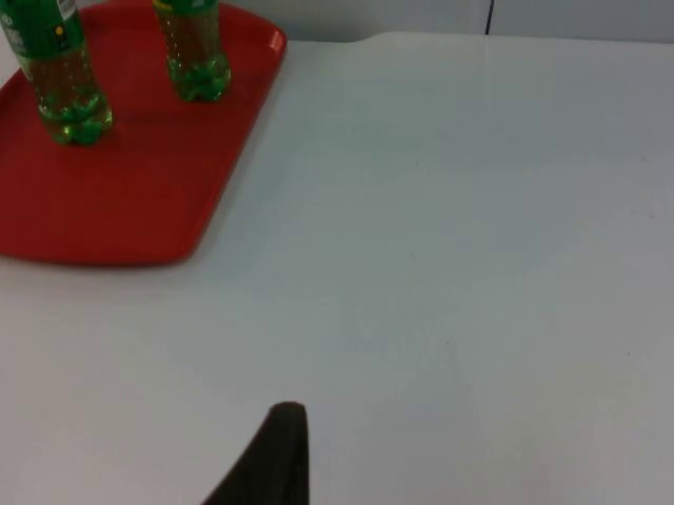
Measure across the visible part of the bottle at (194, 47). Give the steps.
Real size ≈ 5.2 cm
Edges: (167, 53), (221, 43)
Size in pixels = √((221 − 167)² + (53 − 43)²) = 55 px
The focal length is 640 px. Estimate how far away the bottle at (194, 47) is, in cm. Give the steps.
Distance = focal length × real size ÷ size in pixels = 640 × 5.2 ÷ 55 = 60.5 cm
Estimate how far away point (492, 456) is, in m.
0.407
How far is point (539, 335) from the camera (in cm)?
46.6
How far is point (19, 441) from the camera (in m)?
0.419
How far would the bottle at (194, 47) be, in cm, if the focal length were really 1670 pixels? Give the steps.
Distance = focal length × real size ÷ size in pixels = 1670 × 5.2 ÷ 55 = 157.9 cm
